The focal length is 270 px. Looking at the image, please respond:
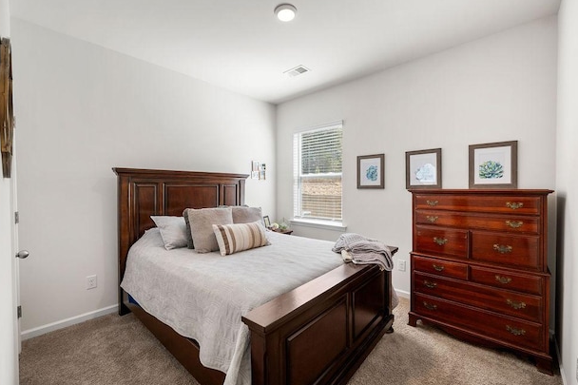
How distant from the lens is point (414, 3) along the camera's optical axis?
6.87ft

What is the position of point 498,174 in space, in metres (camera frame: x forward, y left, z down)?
(2.54, -1.92, -0.17)

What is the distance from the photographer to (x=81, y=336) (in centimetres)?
233

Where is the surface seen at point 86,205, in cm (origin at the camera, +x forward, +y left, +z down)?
(261, 194, 13)

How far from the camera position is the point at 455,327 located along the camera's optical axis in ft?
7.40

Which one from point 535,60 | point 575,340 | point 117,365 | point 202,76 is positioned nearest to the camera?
point 575,340

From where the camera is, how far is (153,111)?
308 centimetres

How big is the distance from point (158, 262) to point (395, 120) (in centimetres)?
286

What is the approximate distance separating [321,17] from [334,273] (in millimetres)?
2022

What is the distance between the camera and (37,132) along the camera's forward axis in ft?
7.66

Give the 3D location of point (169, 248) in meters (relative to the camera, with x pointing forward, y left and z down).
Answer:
(2.45, 1.07, 0.50)

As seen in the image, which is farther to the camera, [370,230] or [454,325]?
[370,230]

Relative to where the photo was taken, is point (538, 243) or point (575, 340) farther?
point (538, 243)

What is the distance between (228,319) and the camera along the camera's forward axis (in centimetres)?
147

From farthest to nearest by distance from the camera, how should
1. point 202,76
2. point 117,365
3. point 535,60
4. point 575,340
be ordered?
1. point 202,76
2. point 535,60
3. point 117,365
4. point 575,340

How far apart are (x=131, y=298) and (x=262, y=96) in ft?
10.2

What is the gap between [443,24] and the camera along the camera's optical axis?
7.75 ft

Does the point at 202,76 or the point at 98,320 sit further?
the point at 202,76

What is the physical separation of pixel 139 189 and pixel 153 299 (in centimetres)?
120

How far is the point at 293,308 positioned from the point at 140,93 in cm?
284

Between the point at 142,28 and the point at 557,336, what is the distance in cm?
418

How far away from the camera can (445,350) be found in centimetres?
214

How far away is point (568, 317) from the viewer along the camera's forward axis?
1757 millimetres
